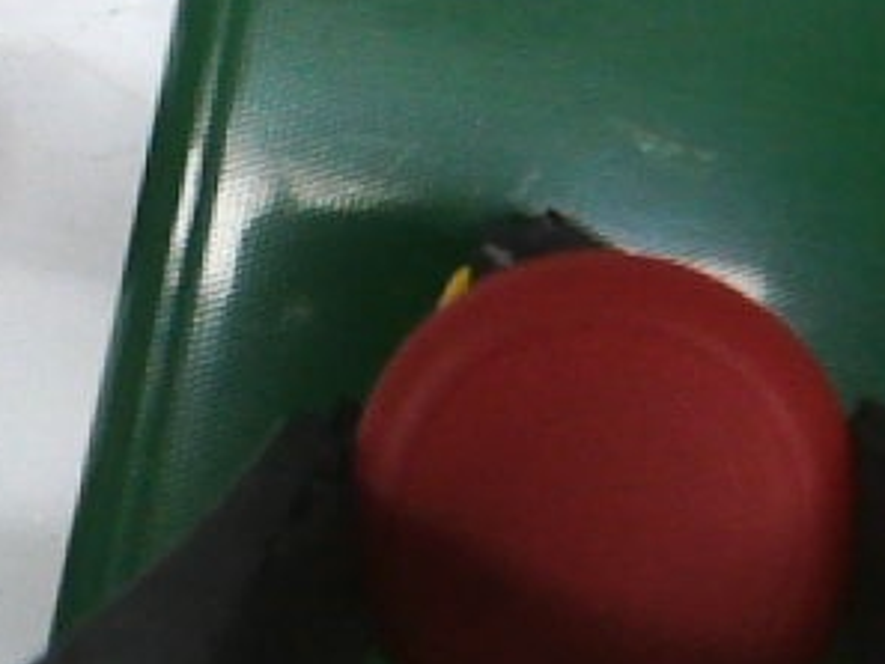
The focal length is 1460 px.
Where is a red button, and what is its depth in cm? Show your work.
Pixel: (603, 468)
Edges: (365, 516), (850, 516)
Apparent size = 850 - 365 = 485 px
Physical size ≈ 3.8 cm
Distance = focal length · physical size / apparent size = 1460 · 3.8 / 485 = 11.4 cm
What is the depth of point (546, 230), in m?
0.185
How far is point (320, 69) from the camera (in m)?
0.186
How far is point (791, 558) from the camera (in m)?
0.113
